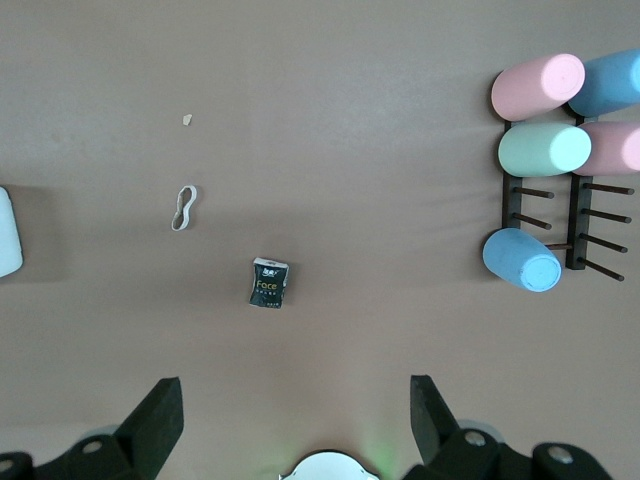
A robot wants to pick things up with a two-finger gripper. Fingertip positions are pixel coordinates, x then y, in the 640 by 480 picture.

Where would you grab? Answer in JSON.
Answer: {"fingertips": [[249, 279], [292, 283]]}

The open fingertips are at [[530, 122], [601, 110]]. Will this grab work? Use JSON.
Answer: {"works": false, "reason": "slips"}

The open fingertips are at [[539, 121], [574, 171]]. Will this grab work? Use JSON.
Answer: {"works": true}

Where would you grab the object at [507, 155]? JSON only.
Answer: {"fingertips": [[550, 183], [556, 114]]}

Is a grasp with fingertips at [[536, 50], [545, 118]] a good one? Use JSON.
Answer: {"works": true}

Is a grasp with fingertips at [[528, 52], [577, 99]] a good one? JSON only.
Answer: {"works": true}

